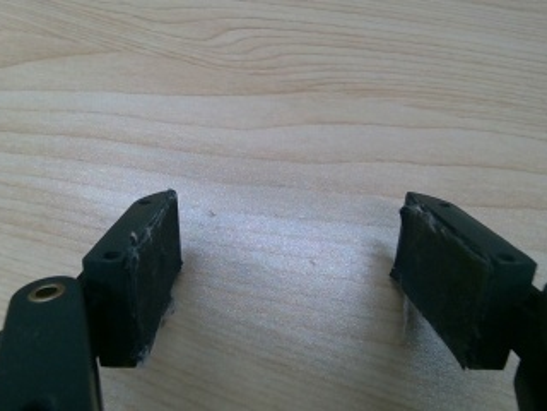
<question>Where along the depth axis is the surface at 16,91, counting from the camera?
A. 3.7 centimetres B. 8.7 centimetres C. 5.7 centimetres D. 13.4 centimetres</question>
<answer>D</answer>
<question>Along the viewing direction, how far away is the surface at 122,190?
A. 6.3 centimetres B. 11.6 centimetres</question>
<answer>B</answer>
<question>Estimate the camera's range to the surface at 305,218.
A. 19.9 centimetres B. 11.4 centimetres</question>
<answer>B</answer>
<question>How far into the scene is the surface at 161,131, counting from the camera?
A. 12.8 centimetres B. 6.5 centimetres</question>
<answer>A</answer>
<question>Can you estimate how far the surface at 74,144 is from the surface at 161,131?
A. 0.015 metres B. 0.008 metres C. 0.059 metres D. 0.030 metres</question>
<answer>D</answer>
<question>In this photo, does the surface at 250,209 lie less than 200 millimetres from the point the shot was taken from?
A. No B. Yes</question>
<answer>B</answer>
